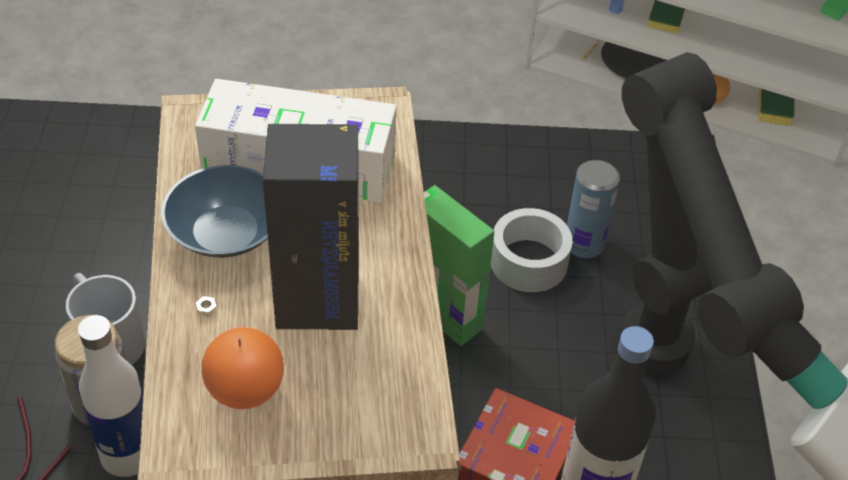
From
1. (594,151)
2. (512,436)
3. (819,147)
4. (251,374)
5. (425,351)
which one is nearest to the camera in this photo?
(251,374)

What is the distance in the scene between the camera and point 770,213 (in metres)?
2.56

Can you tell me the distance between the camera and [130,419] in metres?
1.29

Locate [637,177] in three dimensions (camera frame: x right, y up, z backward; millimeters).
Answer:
(295, 86, -1700)

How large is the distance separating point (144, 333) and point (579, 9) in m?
1.55

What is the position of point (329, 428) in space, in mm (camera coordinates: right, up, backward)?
(-81, -161, -1054)

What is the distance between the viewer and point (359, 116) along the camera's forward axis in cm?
121.3

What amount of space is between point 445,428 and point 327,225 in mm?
204

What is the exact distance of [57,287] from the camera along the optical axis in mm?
1533

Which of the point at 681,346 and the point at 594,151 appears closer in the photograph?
the point at 681,346

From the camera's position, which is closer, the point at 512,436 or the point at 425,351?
the point at 425,351

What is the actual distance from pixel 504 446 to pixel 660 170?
349 millimetres

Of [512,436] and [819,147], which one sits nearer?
[512,436]

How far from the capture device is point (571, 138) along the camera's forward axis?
68.77 inches

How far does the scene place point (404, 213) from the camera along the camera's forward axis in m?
1.22

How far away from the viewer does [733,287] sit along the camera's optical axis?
115.0 centimetres

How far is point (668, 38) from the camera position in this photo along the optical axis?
2683mm

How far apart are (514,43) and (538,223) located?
1377 mm

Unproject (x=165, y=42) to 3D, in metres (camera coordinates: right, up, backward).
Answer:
(-0.598, 0.457, -2.845)

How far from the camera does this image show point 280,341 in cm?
111.3

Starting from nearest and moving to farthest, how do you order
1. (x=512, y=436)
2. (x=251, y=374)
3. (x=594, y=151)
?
(x=251, y=374) → (x=512, y=436) → (x=594, y=151)

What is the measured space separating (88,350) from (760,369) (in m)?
1.45

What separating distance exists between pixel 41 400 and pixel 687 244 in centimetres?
75.7
